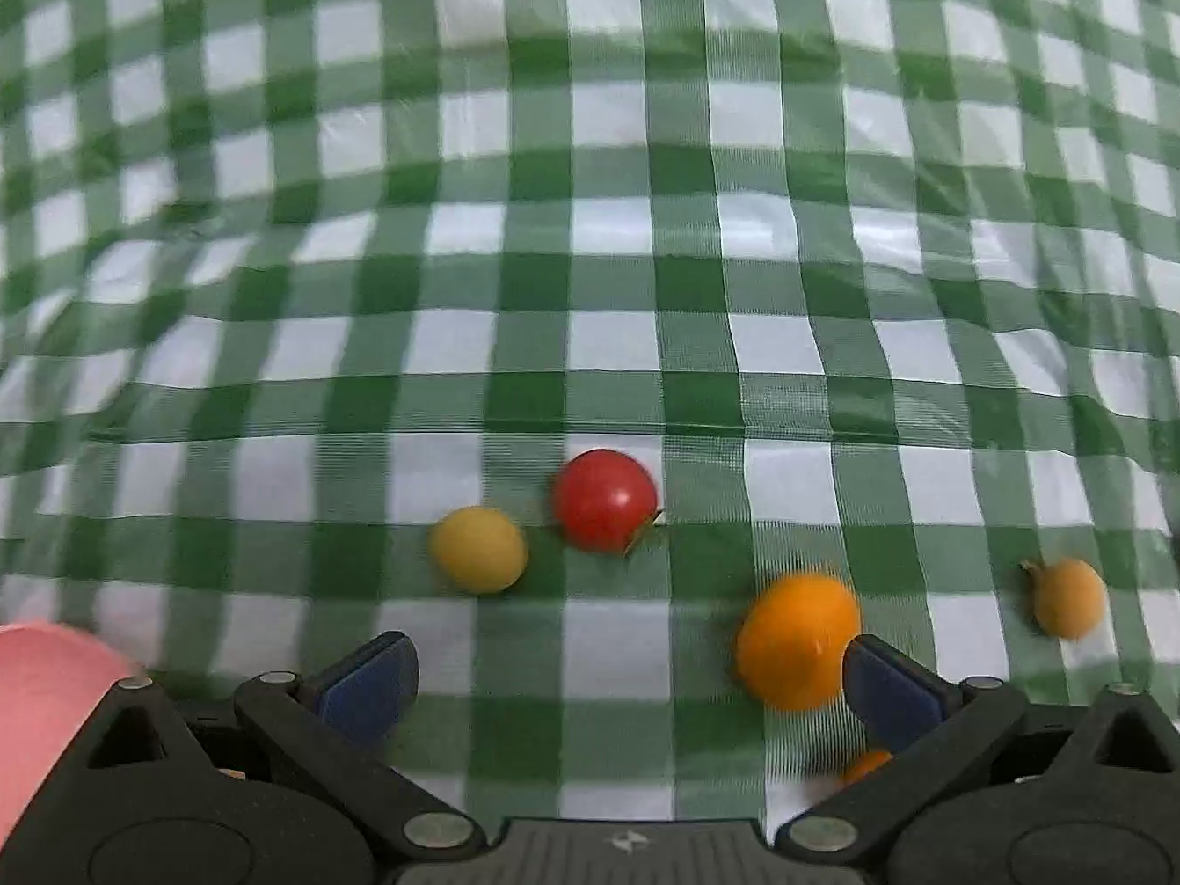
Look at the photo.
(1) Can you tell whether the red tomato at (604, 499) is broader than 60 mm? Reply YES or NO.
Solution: NO
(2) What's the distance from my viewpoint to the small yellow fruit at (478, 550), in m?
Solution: 0.190 m.
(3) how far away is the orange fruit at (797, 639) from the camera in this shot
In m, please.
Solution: 0.172 m, roughly.
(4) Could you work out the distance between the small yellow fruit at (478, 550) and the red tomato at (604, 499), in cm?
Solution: About 4.1 cm.
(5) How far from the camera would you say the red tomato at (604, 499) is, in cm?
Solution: About 19.4 cm.
